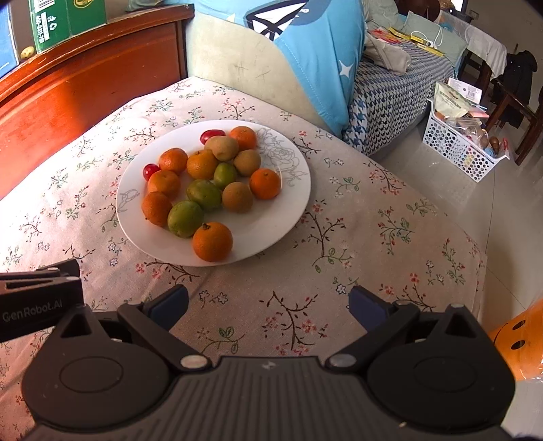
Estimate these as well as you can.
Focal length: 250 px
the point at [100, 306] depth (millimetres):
176
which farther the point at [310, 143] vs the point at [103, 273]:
point at [310, 143]
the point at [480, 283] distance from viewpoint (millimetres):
205
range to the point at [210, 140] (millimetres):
257
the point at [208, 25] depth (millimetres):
317
